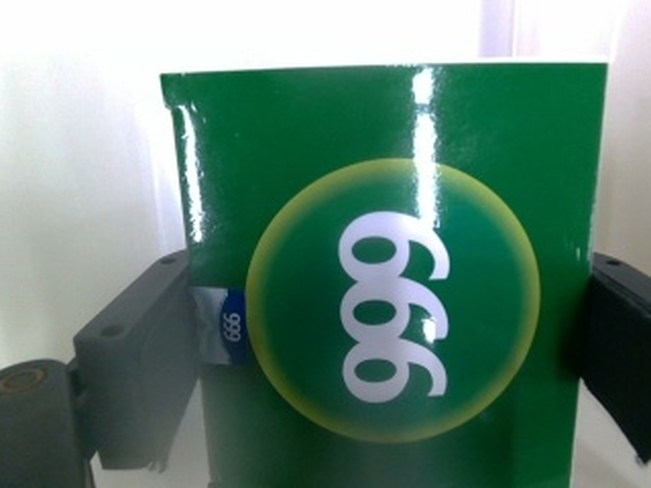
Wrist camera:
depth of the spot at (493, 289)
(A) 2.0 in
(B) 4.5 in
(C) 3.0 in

C

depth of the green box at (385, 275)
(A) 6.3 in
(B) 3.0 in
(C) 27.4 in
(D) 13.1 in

B

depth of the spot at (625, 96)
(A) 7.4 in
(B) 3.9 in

A

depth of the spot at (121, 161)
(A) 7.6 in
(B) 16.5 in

A

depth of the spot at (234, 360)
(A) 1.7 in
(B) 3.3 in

B

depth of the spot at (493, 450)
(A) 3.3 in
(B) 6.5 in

A

